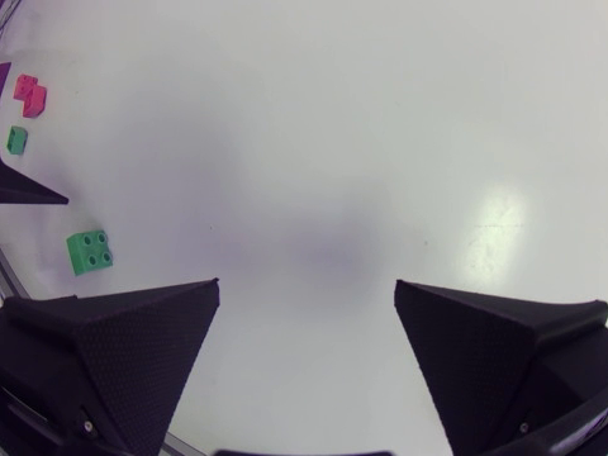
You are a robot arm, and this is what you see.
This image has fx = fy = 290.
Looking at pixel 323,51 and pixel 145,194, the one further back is pixel 145,194.
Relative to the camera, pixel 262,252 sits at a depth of 17.1 centimeters.
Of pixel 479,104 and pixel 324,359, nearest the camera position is pixel 479,104.
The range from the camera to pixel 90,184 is 20.1 centimeters.
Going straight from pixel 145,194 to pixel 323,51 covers 15.6 centimeters.
